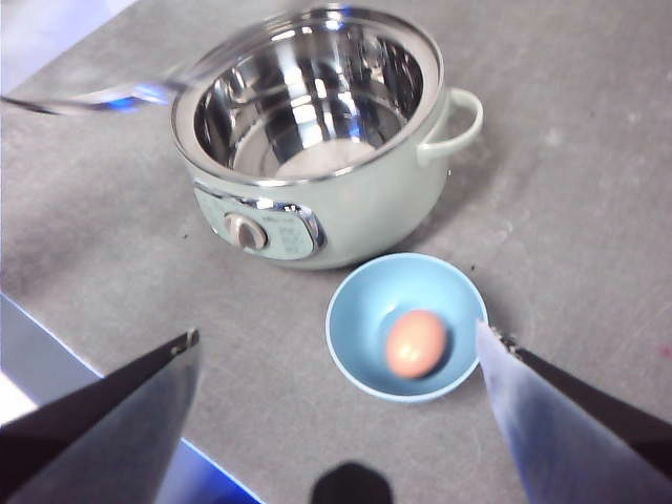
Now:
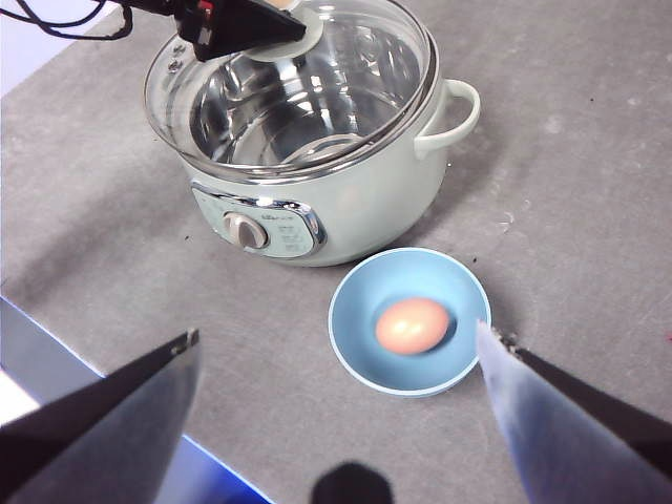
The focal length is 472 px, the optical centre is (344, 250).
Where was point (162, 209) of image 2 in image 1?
[162, 208]
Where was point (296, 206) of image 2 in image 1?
[297, 208]
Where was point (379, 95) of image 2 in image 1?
[383, 102]
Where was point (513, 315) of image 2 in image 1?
[510, 324]
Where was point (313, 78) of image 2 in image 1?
[317, 83]
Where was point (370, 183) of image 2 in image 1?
[371, 188]
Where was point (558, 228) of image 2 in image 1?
[555, 239]
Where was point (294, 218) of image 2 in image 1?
[294, 221]
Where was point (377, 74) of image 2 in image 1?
[381, 81]
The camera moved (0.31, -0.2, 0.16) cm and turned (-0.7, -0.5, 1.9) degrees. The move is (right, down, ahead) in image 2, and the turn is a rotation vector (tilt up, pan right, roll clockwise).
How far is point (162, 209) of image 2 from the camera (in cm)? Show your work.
Match in image 1: (162, 208)
Lens distortion: small
Without the rotation = (162, 208) rotated by (0.7, 0.5, -1.9) degrees = (165, 208)
Shift in x = 165 - 162 = 3 px, too small to triangulate
Estimated depth ≈ 54.1 cm
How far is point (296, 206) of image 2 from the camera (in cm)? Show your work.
Match in image 1: (297, 208)
Lens distortion: small
Without the rotation = (297, 208) rotated by (0.7, 0.5, -1.9) degrees = (300, 204)
Shift in x = 300 - 296 = 4 px, too small to triangulate
Estimated depth ≈ 35.6 cm
